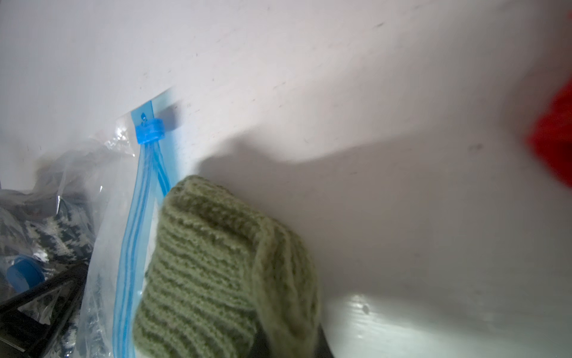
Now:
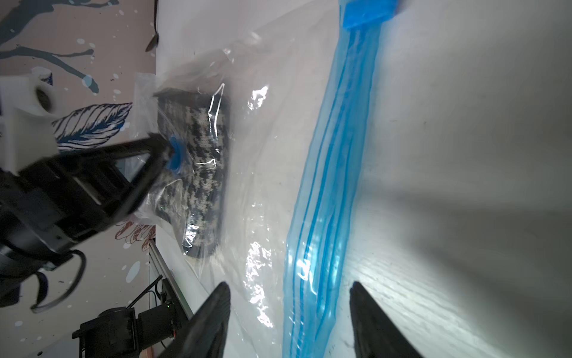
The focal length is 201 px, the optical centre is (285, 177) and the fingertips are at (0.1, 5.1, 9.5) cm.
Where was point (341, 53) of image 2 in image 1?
[142, 162]
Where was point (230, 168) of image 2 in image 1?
[88, 270]
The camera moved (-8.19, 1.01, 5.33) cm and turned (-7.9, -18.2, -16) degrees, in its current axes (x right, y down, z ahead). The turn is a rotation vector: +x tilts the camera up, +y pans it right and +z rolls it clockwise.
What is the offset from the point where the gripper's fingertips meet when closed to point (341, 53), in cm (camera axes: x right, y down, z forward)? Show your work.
Same point in image 1: (142, 162)
Lens distortion: small
Without the rotation = (142, 162) rotated by (7.9, 18.2, 16) degrees = (231, 112)
Disparity in x = 231 - 341 = -110 px
Pixels from centre = 231 - 285 = -54 px
Depth = (focal length · move right - pixels from centre · move ahead) / disparity = (201 · (-8.19) - (-54) · 5.33) / (-110) = (-1646.19 - (-287.82)) / (-110) = -1358.37 / (-110) = 12.3 cm
Right of the camera ≈ 3.5 cm
Down from the camera ≈ -7.1 cm
From the fingertips = (right, down, depth) - fingertips = (3.5, -7.1, 12.3) - (0.1, 5.1, 9.5) = (3.4, -12.2, 2.8) cm
Between the fingers? no
